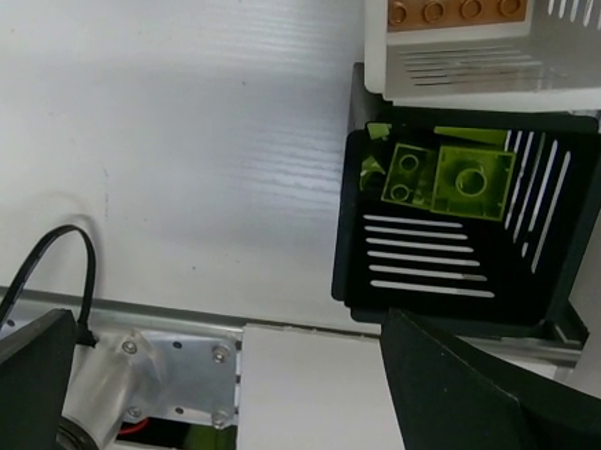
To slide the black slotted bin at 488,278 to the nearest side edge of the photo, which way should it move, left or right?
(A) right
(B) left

(A)

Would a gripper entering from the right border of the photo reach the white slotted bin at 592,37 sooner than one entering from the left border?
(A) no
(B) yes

(B)

